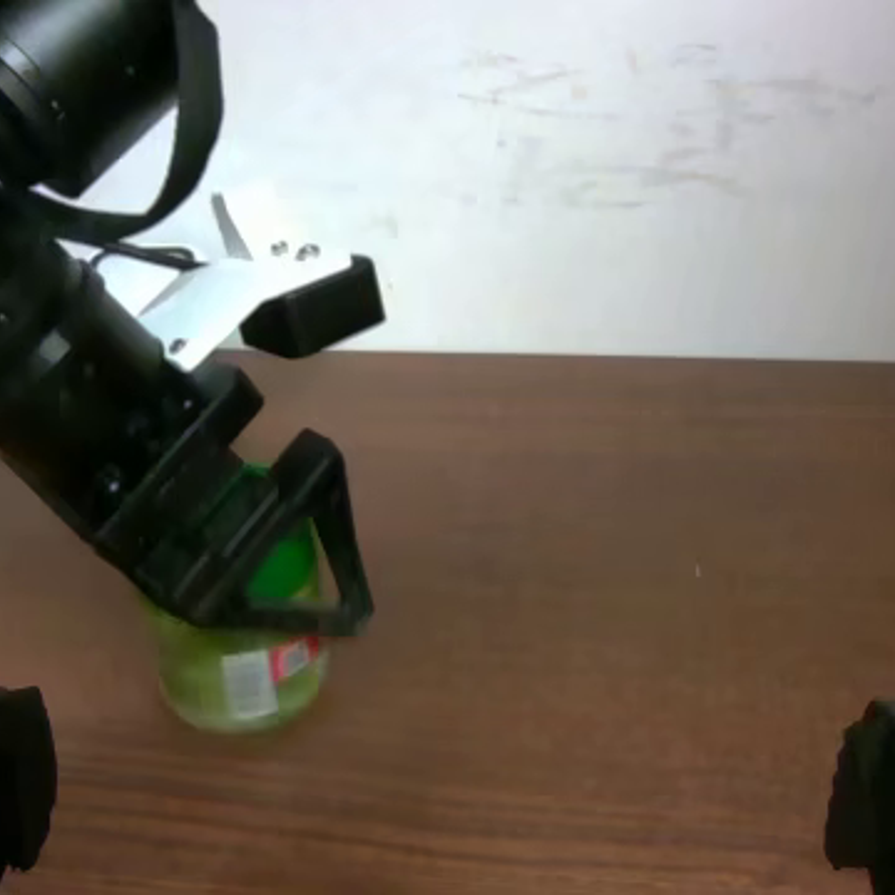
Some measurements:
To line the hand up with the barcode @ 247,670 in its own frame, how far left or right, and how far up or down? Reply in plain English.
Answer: It's 6.7 cm to the left and 12.2 cm down in the gripper's frame.
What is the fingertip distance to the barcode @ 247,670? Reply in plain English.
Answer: I estimate 21.0 cm.
